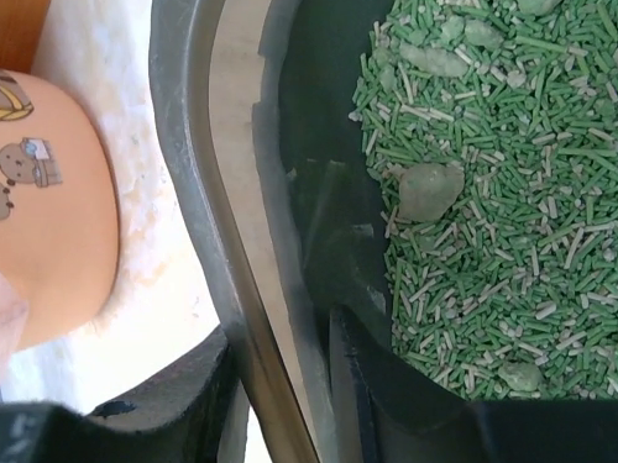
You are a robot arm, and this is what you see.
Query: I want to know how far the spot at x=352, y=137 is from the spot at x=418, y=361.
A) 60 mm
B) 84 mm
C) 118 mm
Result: B)
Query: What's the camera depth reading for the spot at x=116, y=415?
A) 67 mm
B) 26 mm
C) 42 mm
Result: A)
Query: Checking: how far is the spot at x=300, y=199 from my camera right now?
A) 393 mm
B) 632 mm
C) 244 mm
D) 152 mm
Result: D)
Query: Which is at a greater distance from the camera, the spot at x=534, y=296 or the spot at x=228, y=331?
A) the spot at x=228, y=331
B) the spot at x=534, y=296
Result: B)
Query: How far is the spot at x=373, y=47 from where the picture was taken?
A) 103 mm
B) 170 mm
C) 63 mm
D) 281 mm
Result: B)
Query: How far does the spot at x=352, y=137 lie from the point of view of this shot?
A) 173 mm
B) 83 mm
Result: A)
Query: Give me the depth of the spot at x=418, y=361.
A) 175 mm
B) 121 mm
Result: A)
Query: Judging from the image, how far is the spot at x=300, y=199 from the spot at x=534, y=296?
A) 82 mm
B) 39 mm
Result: A)
